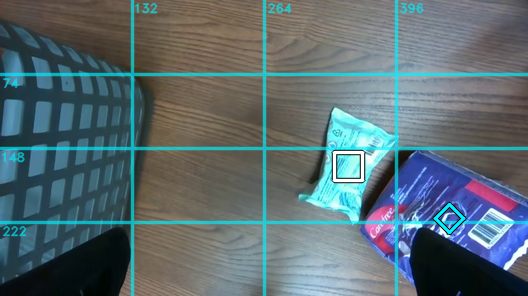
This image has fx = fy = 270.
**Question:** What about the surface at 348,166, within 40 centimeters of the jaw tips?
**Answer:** Yes.

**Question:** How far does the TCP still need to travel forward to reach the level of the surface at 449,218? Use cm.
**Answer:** About 12.5 centimeters.

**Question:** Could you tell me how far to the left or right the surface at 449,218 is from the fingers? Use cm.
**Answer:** Right: 17.4 centimeters.

